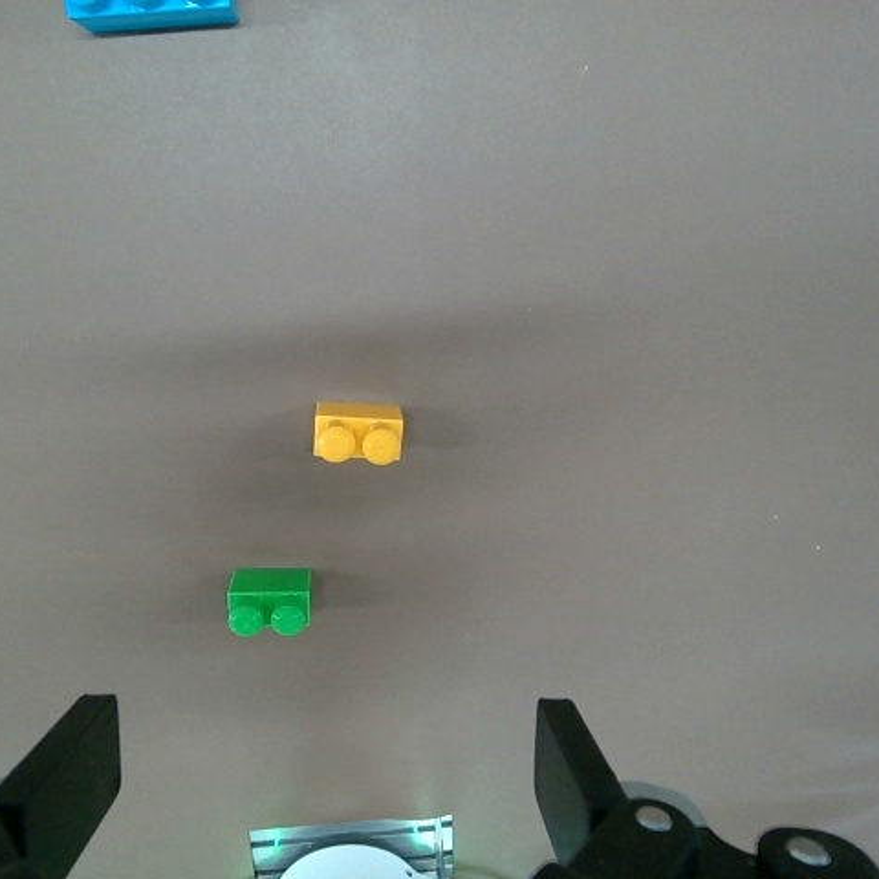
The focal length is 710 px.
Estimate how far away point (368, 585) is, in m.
0.590
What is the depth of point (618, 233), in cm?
50.5
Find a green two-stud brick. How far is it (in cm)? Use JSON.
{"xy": [266, 596], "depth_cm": 54.6}
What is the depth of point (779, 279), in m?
0.521
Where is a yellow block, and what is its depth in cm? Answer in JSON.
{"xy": [347, 429], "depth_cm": 49.2}
